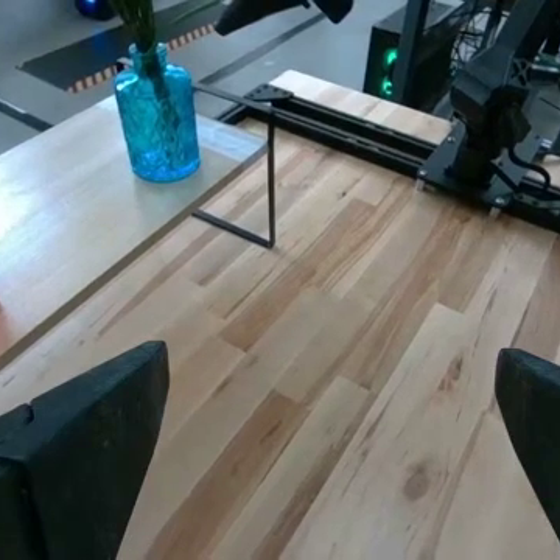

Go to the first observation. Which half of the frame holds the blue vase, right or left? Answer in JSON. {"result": "left"}
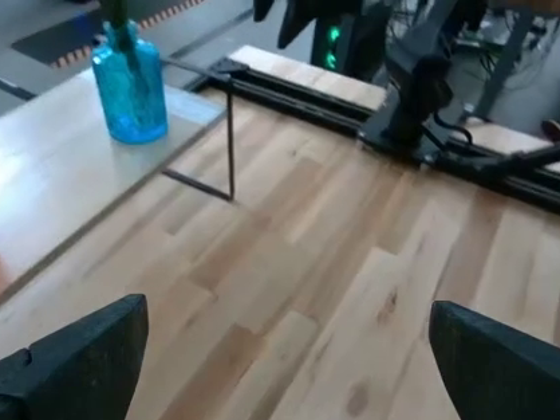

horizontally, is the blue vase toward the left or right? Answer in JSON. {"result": "left"}
